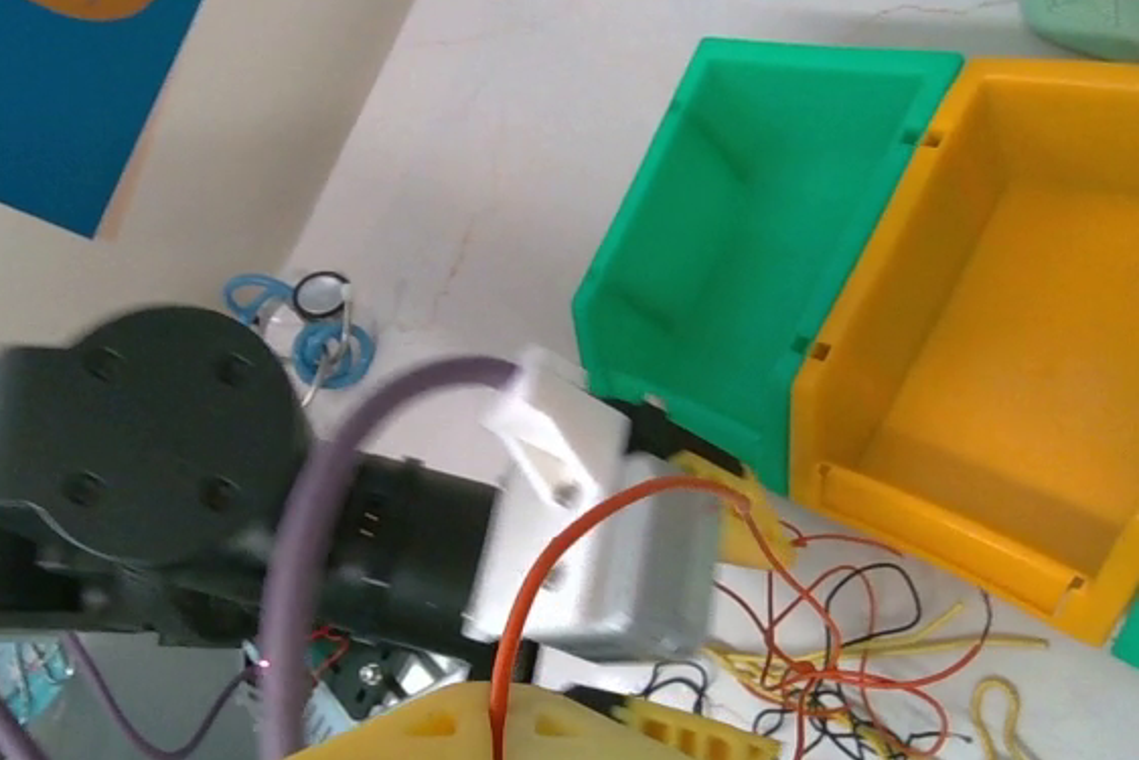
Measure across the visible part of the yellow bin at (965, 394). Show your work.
Actual size: about 19.0 cm
Edge pixels: (964, 67), (964, 576)
Apparent size = 576 - 67 = 509 px
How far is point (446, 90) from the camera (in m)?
0.610
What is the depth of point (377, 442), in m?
0.572
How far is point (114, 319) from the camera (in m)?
0.169
